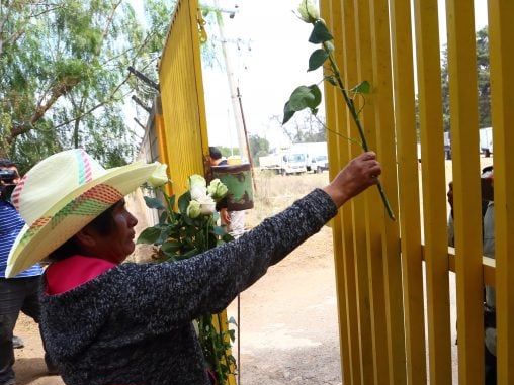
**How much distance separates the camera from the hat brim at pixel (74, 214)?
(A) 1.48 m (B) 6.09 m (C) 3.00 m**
(A)

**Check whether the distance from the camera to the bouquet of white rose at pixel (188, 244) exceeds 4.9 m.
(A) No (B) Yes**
(A)

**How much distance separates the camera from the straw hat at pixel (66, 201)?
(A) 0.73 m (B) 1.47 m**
(B)

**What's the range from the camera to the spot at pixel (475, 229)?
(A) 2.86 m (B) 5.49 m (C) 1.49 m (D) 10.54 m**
(C)

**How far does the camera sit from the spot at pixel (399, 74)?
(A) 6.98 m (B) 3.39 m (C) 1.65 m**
(C)

